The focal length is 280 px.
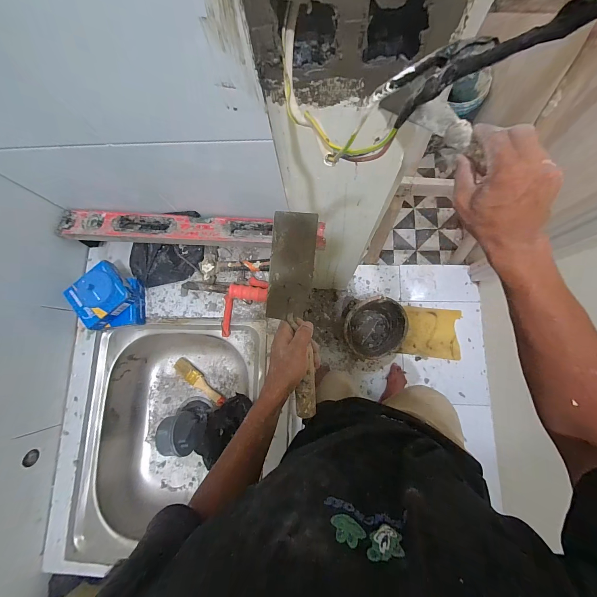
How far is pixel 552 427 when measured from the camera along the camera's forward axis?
0.314m

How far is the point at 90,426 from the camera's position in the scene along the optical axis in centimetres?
61.4

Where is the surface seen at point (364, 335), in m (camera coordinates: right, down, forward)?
(0.337, 0.192, 1.431)

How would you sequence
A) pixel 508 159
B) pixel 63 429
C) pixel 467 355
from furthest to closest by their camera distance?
pixel 467 355 → pixel 63 429 → pixel 508 159

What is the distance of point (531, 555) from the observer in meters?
0.269

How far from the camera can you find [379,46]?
1.015ft

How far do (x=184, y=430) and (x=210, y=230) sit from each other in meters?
0.469

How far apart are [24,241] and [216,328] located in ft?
1.529

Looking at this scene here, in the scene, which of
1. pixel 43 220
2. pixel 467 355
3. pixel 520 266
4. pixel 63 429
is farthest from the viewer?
pixel 467 355

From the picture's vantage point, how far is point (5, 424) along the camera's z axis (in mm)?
664

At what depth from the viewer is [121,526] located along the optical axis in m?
0.618

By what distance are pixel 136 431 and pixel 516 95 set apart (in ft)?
6.194

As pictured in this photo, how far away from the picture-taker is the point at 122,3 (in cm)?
96.2

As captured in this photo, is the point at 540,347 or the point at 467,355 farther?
the point at 467,355

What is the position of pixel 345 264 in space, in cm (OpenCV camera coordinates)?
(17.5, -12.4, 102.4)

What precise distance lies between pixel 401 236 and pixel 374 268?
30.1cm

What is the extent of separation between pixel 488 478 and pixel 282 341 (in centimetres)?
144.9

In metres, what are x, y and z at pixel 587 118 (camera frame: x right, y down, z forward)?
(0.880, -0.547, 0.847)

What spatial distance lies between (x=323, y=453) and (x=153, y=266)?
1.712 ft

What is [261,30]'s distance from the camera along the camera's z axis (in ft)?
0.905

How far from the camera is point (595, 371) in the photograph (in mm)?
274

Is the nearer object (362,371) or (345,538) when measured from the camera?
(345,538)
